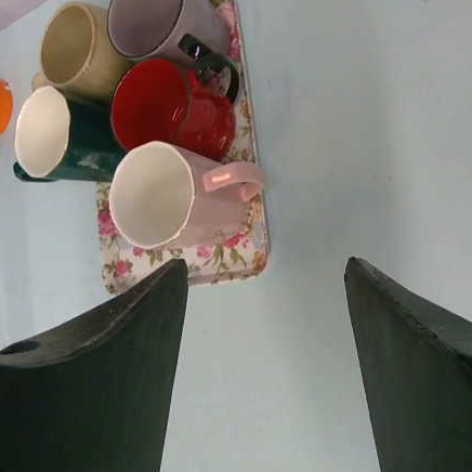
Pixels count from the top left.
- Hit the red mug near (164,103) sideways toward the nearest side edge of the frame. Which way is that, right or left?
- left
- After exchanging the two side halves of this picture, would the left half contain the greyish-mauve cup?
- no
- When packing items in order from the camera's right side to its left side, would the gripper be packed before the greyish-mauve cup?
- yes
